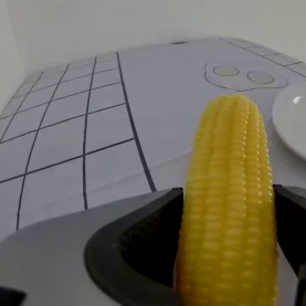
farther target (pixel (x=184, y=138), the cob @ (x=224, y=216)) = Pixel (x=184, y=138).
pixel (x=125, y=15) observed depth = 32.2 cm.
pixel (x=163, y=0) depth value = 30.7 cm.
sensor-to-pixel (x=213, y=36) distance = 38.8 cm.
